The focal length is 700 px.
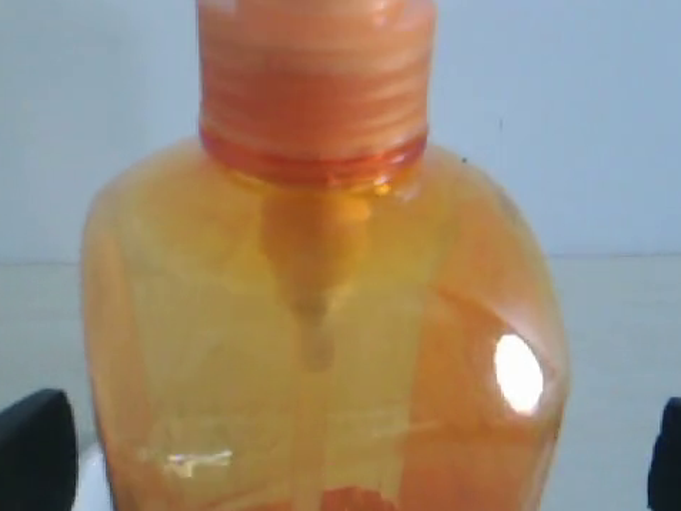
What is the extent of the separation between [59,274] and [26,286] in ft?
0.066

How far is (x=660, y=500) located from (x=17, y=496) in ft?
0.279

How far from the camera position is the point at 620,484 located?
0.106m

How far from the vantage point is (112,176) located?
0.437 metres

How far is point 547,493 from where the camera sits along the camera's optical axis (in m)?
0.309

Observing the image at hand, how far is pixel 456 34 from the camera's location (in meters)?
0.389

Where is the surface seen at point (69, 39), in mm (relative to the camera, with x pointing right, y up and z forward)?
(-147, 118, 394)

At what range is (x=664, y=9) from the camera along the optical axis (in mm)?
379

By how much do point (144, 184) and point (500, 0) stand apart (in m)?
0.235

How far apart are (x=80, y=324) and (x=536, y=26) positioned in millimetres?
309

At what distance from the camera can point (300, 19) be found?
393 mm

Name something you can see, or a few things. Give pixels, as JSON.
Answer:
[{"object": "bottle", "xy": [326, 398]}]

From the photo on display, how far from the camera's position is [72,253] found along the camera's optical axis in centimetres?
46.4

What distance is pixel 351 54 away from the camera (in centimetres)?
40.0

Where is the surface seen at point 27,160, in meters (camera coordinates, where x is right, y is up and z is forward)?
(-0.184, 0.056, 0.429)
